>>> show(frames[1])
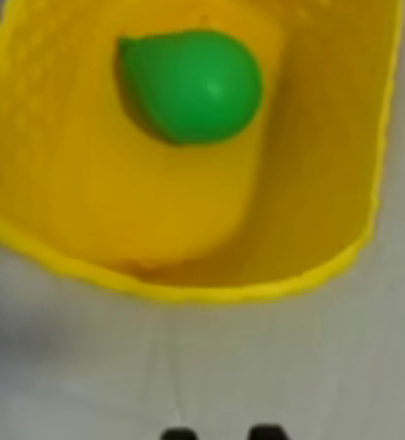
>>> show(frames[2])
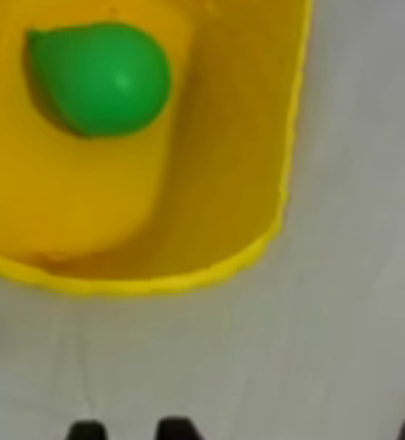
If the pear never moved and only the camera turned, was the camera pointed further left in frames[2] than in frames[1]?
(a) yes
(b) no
b

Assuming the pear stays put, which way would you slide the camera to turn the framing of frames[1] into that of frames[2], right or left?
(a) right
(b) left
a

